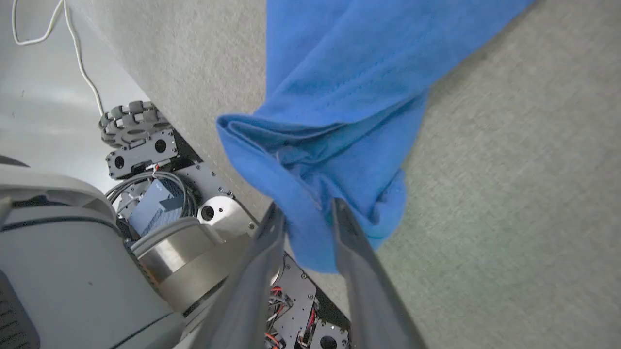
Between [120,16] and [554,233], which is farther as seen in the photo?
[120,16]

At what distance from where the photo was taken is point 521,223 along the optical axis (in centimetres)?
10.3

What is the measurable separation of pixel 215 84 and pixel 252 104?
0.033 meters

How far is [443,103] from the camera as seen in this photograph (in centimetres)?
10.5

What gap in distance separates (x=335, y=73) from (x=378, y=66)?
0.056 ft

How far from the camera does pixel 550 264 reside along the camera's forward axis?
0.331 ft

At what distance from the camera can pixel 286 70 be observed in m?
0.110

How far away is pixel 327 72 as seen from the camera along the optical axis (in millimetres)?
98

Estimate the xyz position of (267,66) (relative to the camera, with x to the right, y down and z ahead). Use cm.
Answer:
(-1.9, -5.1, 11.5)

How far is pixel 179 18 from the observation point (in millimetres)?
156

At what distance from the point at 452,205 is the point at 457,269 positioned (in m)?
0.034

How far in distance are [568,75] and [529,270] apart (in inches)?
3.31

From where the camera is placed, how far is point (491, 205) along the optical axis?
10.7 centimetres

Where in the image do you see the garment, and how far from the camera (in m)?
[340, 97], 0.100 m

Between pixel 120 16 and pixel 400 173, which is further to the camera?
pixel 120 16

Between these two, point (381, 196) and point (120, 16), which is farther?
point (120, 16)

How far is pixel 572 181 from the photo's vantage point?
0.292 ft

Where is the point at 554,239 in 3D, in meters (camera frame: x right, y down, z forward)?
(0.107, 0.029, 0.098)
